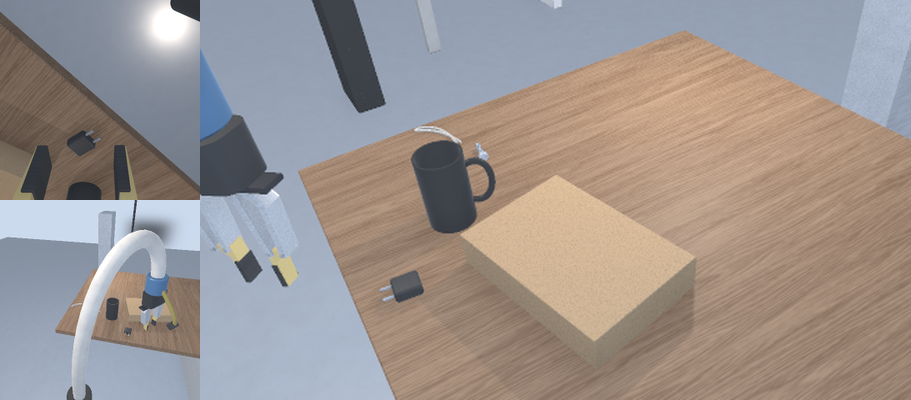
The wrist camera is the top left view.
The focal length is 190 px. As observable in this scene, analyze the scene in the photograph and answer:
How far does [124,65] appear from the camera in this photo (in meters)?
1.093

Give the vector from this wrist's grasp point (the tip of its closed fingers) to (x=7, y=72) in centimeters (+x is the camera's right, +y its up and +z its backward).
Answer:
(-12.1, 7.2, -16.4)

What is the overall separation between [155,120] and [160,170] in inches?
37.32

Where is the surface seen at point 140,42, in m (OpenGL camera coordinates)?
(0.216, 0.304, -1.024)

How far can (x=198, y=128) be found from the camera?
4.242ft

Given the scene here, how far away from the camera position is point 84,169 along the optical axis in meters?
0.374

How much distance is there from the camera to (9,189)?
33.5cm

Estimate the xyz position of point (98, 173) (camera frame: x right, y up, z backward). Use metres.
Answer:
(-0.003, -0.144, -0.378)

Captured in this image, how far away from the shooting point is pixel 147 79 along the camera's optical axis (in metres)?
1.130

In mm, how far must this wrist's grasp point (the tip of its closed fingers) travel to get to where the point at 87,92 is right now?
196

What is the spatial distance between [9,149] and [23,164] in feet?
0.122

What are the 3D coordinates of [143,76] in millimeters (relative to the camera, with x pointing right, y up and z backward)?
(256, 137, -1122)

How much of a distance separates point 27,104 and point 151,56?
888mm

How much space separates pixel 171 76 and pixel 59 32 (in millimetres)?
670

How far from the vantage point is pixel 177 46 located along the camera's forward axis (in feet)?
3.350

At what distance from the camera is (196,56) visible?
3.415ft

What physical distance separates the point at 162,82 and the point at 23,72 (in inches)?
38.72

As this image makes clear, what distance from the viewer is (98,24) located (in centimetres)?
99.0

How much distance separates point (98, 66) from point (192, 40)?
0.518 meters

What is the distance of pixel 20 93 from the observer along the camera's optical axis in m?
0.294
